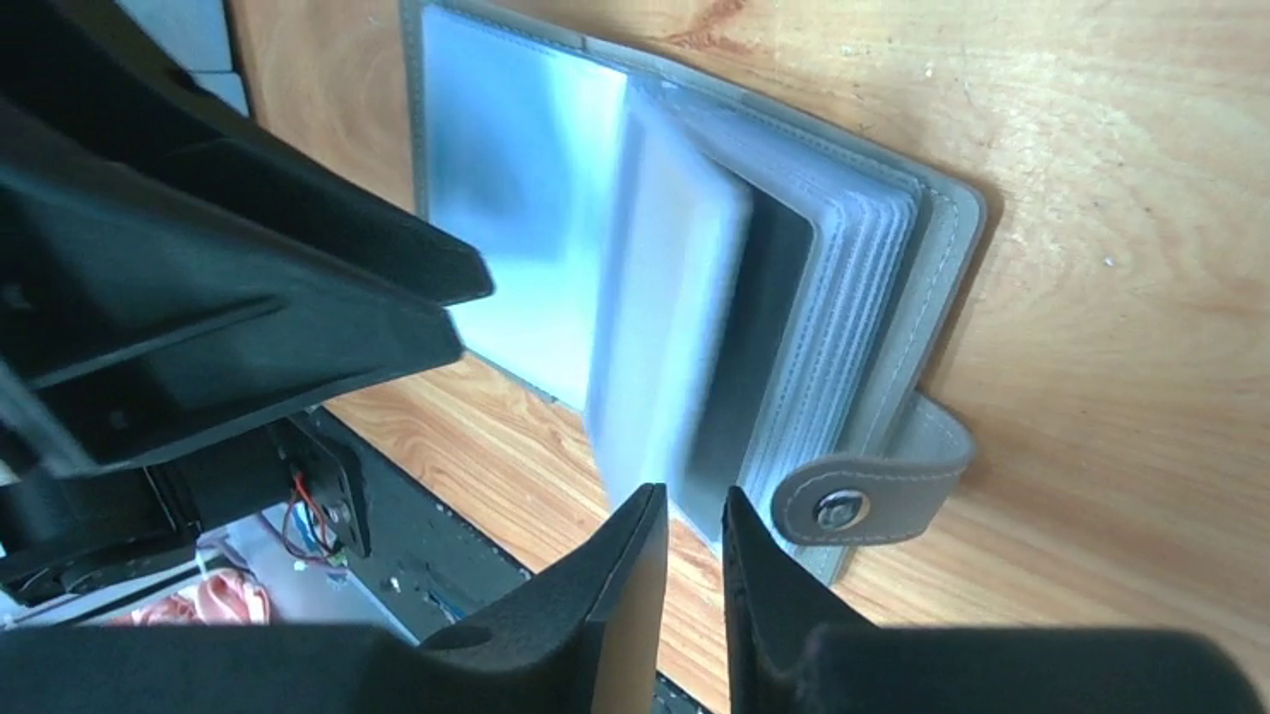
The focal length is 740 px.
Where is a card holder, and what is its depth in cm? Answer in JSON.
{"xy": [769, 257], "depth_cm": 14.0}
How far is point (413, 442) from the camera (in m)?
0.34
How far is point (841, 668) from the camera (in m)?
0.03
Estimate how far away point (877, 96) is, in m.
0.14
